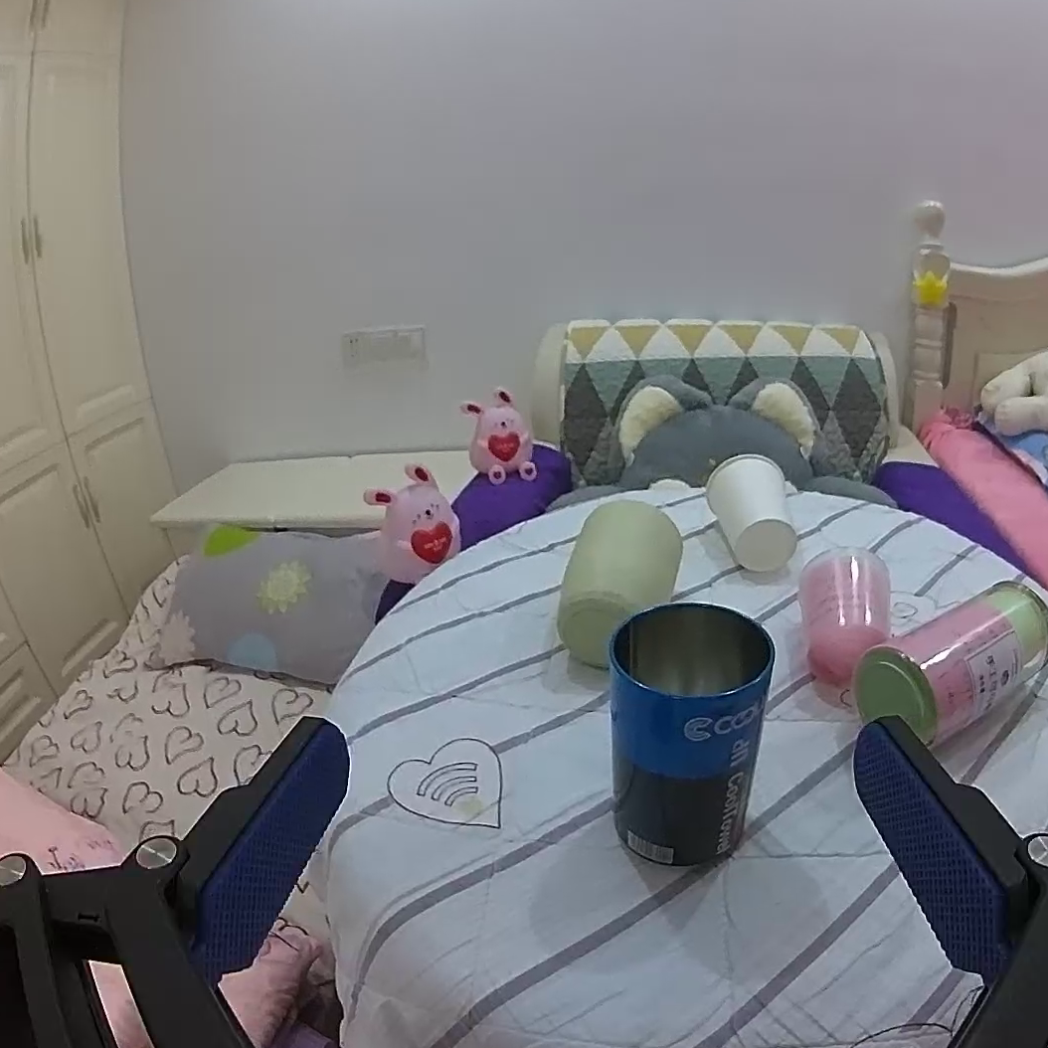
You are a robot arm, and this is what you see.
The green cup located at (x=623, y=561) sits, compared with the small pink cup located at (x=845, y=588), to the left in the photo.
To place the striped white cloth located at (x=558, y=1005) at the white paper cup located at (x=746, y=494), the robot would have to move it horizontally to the right in the image.
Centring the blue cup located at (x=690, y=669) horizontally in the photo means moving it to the left.
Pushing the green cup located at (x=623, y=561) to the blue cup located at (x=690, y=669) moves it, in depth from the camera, closer
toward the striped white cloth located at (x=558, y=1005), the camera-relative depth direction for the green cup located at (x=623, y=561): closer
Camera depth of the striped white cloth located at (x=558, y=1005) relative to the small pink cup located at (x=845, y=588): closer.
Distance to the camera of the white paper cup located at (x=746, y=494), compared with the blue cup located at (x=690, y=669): farther.
